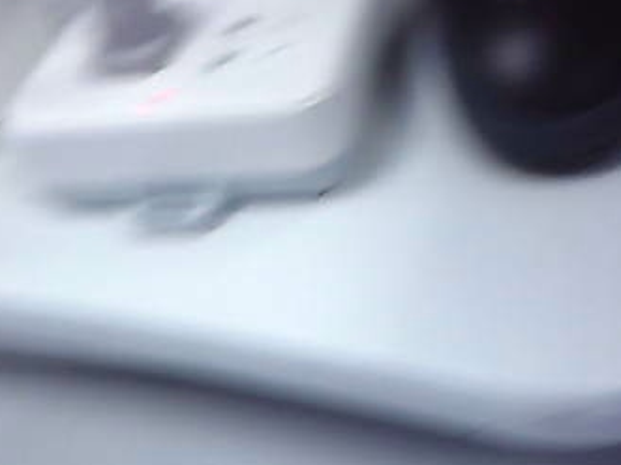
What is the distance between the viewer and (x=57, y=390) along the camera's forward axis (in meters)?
0.264

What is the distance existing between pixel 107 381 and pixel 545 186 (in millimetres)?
144

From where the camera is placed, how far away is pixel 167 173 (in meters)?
0.216

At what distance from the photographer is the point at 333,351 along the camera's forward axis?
0.179 metres

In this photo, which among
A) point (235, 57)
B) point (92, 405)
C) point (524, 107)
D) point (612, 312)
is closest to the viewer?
point (612, 312)

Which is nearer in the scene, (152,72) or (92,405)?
(152,72)

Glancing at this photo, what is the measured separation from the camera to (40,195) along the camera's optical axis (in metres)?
0.245

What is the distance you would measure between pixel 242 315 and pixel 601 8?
10.6 centimetres

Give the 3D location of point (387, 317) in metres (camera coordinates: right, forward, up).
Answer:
(0.017, 0.183, -0.018)

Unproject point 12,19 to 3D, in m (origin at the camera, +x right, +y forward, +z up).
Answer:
(-0.092, 0.270, 0.065)

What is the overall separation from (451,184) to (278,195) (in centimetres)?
4.4

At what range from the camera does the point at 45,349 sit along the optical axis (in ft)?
0.725

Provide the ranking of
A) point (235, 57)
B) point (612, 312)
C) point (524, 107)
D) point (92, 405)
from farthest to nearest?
point (92, 405) → point (235, 57) → point (524, 107) → point (612, 312)

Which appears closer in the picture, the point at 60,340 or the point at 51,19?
the point at 60,340

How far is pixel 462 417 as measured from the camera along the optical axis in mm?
171

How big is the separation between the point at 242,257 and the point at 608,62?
0.094 m

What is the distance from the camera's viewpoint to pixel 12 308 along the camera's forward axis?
215 millimetres

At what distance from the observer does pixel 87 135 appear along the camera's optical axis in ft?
0.705

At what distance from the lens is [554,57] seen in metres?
0.196

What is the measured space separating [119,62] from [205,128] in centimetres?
3.4

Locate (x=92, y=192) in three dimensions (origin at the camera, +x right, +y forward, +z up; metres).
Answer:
(-0.058, 0.227, 0.011)

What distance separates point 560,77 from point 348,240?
0.059 meters

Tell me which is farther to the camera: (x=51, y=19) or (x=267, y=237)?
(x=51, y=19)
